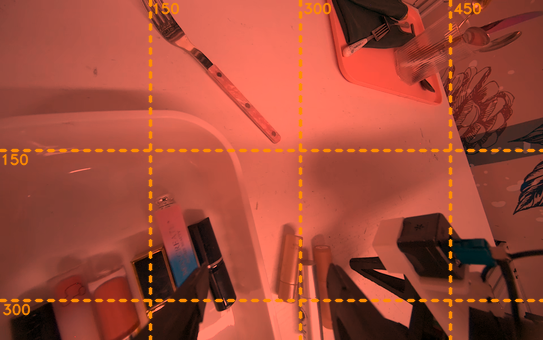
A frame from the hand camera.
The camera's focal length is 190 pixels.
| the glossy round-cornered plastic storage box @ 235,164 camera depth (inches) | 6 |
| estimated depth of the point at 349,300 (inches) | 3 |
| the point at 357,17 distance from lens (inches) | 15 |
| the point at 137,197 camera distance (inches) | 7 |
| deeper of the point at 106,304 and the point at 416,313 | point at 416,313 |
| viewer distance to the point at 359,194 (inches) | 12 |
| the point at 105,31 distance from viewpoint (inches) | 7 |
